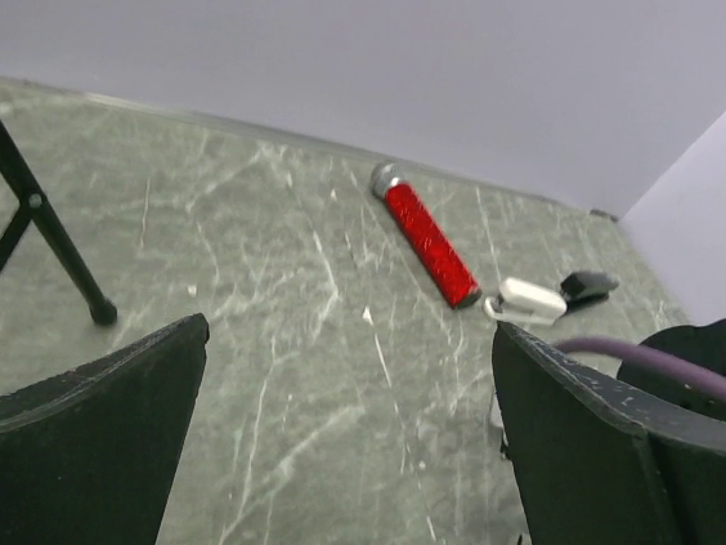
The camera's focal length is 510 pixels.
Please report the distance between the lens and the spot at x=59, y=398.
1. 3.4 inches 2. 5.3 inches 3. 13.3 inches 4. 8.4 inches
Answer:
1. 3.4 inches
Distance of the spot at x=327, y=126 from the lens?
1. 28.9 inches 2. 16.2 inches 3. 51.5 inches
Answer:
1. 28.9 inches
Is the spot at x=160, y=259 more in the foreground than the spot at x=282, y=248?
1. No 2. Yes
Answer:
2. Yes
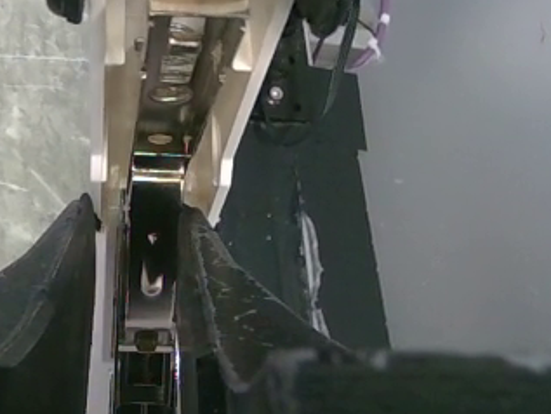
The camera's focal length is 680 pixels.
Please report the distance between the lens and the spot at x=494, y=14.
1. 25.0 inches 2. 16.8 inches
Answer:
1. 25.0 inches
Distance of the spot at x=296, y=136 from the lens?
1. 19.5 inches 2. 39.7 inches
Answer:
1. 19.5 inches
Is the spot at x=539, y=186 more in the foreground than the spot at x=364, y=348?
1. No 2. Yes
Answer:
1. No
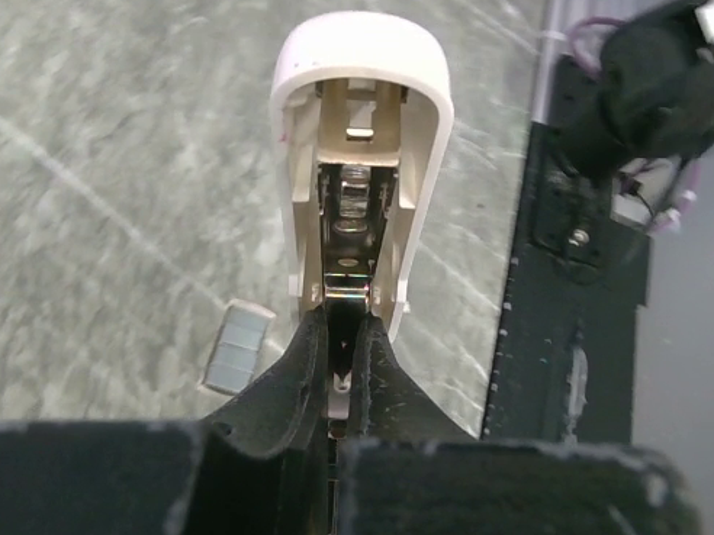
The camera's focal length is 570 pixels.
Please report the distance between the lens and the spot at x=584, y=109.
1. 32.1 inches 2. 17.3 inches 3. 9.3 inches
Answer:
2. 17.3 inches
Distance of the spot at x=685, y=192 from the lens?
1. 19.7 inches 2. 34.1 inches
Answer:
1. 19.7 inches
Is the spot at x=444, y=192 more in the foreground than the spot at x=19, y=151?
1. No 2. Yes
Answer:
1. No
